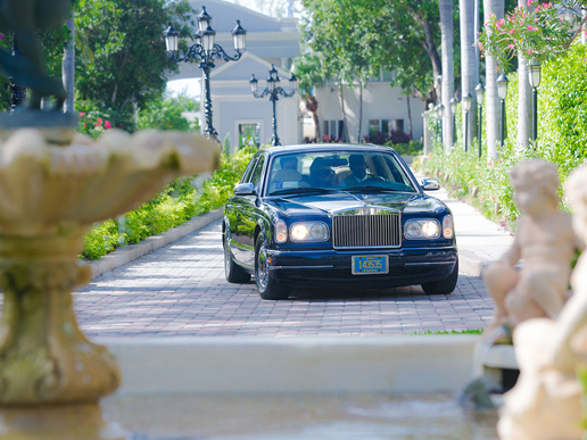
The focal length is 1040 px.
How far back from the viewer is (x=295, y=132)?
208 feet

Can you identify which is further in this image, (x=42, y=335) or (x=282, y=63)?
(x=282, y=63)

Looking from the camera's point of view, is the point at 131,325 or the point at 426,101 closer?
the point at 131,325

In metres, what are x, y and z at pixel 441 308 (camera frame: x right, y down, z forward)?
(1.50, 0.90, 10.49)

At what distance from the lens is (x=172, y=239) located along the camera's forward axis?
19.8 metres

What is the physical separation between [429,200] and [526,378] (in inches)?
311

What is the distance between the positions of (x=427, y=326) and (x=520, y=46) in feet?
34.3

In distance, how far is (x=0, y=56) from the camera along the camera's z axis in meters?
4.88

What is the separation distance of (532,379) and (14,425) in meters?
2.22

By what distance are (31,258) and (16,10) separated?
112cm

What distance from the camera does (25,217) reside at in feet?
14.1

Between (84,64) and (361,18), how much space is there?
14734 mm

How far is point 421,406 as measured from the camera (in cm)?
523

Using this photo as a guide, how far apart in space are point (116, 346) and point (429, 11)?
4187cm

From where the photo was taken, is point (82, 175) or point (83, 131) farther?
point (83, 131)

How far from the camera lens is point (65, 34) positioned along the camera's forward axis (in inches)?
1119

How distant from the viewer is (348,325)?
9.36 metres

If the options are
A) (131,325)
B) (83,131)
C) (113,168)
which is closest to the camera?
(113,168)

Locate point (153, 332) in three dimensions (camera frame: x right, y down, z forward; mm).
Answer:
(-1225, 982, 9036)

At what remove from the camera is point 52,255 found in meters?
4.52

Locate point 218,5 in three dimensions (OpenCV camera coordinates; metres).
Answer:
(-5.55, -16.01, 77.06)

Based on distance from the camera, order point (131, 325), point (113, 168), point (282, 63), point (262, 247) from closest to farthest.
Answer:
point (113, 168) < point (131, 325) < point (262, 247) < point (282, 63)

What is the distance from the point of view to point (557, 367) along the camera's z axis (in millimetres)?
3614
